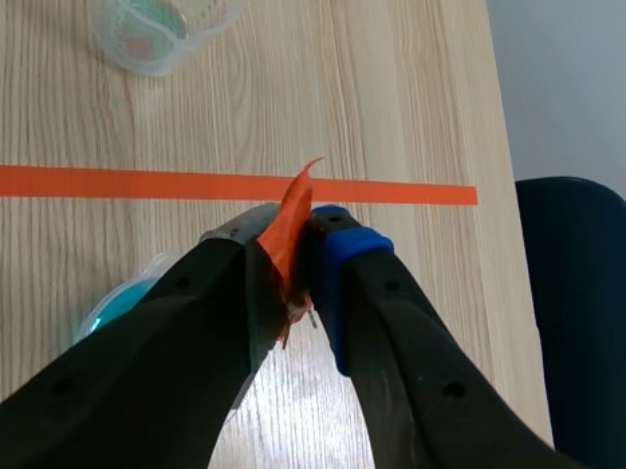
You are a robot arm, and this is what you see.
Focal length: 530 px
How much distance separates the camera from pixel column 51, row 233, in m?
0.349 meters

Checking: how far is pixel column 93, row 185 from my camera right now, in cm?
36.4 centimeters

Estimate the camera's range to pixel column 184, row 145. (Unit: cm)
39.8 centimeters

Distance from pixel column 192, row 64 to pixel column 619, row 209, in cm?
46.1 centimeters

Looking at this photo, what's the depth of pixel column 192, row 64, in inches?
16.1 inches

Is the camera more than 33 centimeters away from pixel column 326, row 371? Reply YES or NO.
YES

